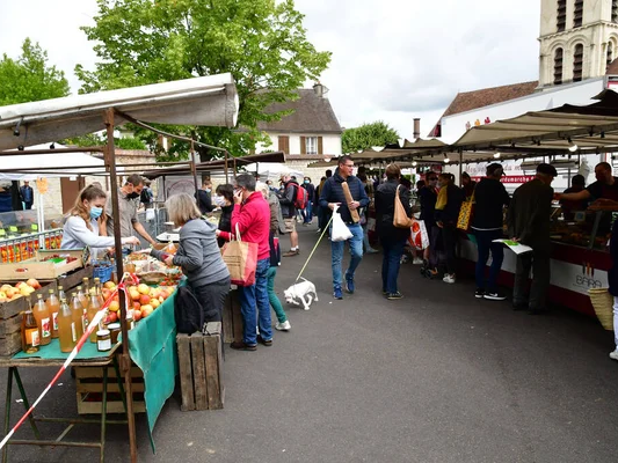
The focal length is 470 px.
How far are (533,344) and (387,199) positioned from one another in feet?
9.74

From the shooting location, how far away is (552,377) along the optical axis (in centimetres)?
464

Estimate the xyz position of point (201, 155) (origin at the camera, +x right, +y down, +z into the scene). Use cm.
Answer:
(-515, -362, 2226)

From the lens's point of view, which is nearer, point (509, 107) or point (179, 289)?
point (179, 289)

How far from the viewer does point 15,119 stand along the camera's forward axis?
2972 millimetres

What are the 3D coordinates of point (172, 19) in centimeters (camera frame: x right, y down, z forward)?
(-594, -923, 2020)

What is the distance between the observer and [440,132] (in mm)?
22959

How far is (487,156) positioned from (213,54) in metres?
12.3

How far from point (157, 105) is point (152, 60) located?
64.6ft

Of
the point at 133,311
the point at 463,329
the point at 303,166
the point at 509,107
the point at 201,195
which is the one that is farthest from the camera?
the point at 303,166

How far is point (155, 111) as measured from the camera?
10.4ft

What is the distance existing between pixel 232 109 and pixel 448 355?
362cm

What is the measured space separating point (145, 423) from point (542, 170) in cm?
595

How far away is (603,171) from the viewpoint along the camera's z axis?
7.96 m

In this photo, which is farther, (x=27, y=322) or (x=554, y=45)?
(x=554, y=45)

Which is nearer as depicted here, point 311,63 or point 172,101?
point 172,101

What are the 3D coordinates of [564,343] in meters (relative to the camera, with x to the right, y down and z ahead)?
(2.95, 1.29, 5.53)

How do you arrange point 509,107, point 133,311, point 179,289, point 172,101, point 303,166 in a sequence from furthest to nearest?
point 303,166
point 509,107
point 179,289
point 133,311
point 172,101

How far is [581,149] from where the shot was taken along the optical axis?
11316 millimetres

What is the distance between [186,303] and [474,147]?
23.7 feet

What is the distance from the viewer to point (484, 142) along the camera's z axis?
8.53 meters

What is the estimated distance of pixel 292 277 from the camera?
954 cm

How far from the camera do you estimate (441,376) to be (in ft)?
15.4
